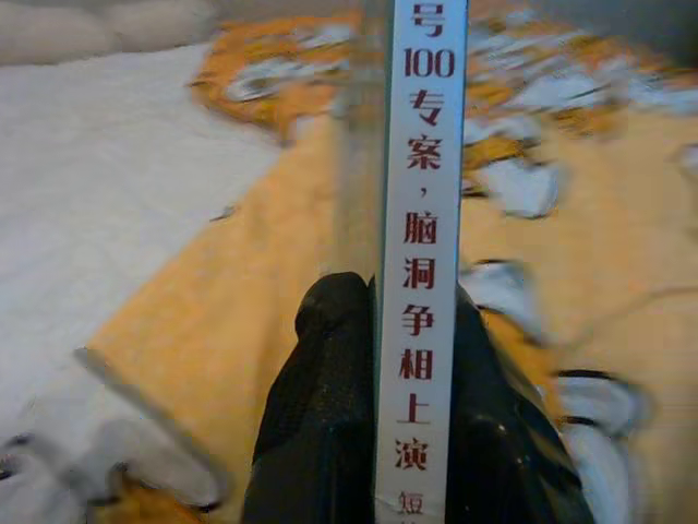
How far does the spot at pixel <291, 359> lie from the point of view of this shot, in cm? 7.3 centimeters
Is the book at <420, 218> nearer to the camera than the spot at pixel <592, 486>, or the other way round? the book at <420, 218>
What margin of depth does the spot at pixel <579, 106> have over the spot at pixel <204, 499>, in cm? 32.7 centimeters
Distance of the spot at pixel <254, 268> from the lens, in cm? 41.5 centimeters
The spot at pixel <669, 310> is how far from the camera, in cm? 36.7 centimeters
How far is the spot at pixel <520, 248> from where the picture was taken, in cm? 39.7 centimeters
